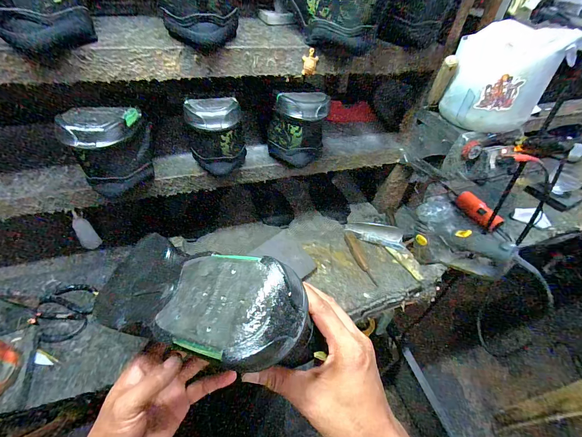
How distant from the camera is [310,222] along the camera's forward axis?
0.717 meters

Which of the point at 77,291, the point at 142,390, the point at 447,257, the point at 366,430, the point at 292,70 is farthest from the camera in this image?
the point at 447,257

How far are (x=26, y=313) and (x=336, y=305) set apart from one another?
56.2 centimetres

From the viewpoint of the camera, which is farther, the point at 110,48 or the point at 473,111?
the point at 473,111

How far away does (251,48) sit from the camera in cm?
39.8

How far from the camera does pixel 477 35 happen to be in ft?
1.482

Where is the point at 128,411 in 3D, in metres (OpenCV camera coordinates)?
(-0.151, 0.179, 0.265)

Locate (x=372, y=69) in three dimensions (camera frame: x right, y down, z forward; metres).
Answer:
(0.153, -0.280, 0.537)

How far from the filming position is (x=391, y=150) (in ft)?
2.067

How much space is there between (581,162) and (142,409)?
136.6 centimetres

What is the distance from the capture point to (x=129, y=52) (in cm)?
35.6

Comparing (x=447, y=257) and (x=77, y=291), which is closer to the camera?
(x=77, y=291)

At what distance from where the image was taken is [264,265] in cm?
23.4

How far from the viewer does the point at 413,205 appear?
732mm

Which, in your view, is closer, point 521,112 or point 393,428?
point 393,428

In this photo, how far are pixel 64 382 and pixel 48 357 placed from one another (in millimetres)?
51

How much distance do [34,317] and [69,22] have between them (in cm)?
47.8

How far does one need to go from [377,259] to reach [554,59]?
0.443 m

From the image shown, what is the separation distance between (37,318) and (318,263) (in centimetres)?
52.4

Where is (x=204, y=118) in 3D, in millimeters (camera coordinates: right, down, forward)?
(-124, -144, 411)

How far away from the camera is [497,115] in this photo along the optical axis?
0.466 metres

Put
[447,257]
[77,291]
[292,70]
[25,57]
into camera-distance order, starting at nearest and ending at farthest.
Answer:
[25,57], [292,70], [77,291], [447,257]

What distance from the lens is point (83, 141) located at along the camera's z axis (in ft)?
1.181
